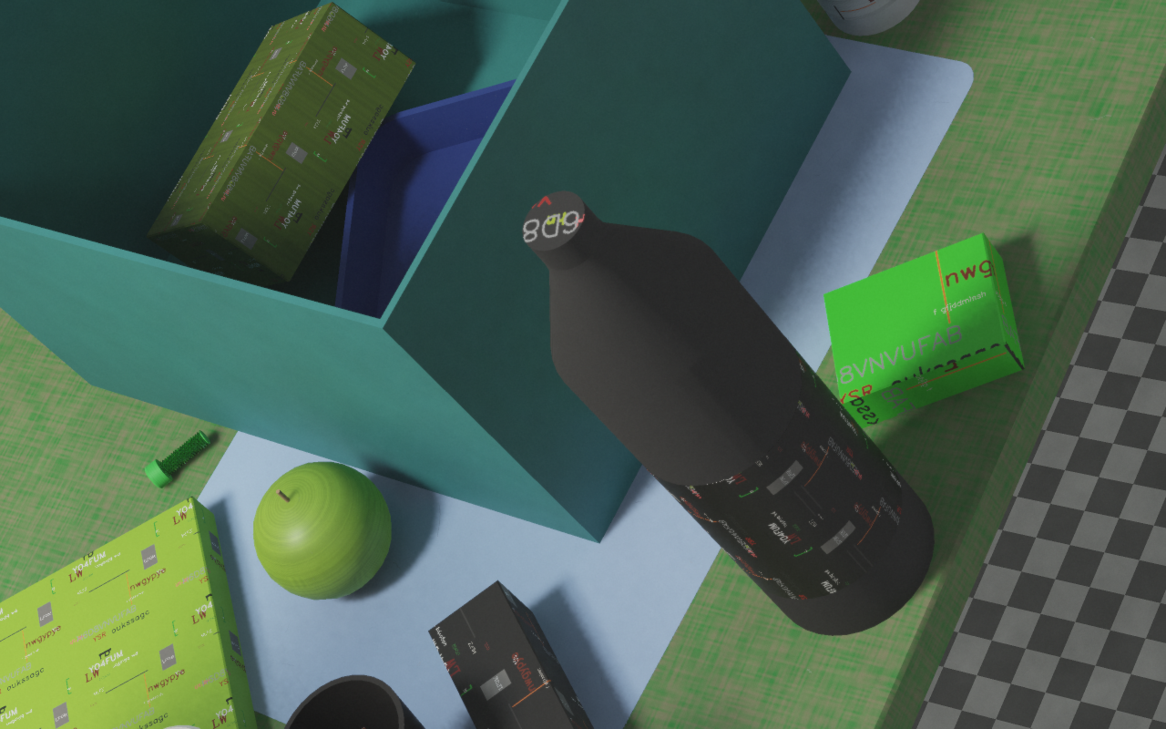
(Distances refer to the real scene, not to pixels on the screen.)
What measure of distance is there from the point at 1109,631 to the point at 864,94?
3.090ft

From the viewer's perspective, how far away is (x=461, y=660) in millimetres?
1640

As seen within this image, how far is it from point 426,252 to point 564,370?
0.138 m

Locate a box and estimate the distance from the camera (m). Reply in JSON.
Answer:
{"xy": [923, 331], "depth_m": 1.621}

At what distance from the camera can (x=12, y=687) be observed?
180.4 cm

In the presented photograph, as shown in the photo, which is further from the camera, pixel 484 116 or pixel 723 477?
pixel 484 116

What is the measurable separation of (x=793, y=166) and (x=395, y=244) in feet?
0.827

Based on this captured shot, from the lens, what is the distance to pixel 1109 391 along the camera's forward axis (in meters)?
2.705

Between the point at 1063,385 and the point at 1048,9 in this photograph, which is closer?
the point at 1048,9

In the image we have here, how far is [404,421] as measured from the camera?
165.8 centimetres

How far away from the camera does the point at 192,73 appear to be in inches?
76.44

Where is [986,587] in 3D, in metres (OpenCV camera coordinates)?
(0.331, 0.183, 2.665)

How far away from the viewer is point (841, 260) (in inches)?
67.18

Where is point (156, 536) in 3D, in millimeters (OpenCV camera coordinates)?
(-238, 96, 1811)

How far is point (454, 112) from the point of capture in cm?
185.6

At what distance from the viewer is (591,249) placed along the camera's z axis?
4.525 ft

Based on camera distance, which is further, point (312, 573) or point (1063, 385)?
point (1063, 385)

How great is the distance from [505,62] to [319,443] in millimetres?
267
